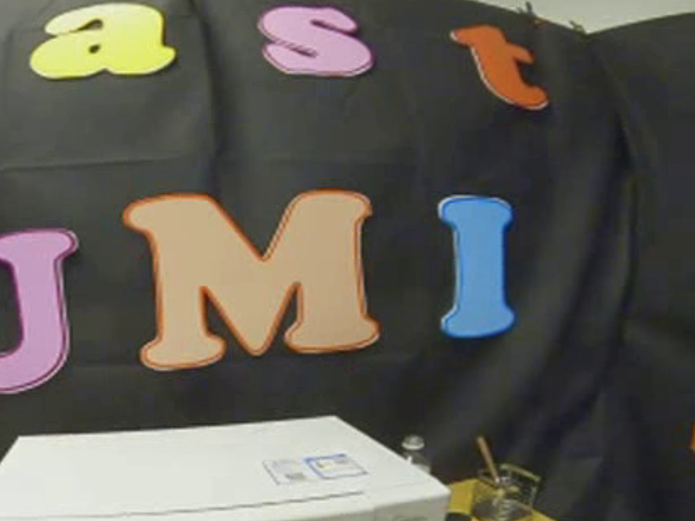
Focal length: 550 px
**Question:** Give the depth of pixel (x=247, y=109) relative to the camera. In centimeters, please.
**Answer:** 71.7 cm

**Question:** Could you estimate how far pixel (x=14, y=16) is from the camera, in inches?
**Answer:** 23.3 in

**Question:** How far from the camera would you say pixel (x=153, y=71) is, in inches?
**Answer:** 26.2 in

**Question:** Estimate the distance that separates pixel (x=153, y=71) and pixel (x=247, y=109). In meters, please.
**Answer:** 0.140 m

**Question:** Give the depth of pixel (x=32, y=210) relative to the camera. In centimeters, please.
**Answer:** 60.0 cm

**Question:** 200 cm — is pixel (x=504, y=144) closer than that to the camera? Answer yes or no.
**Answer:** yes

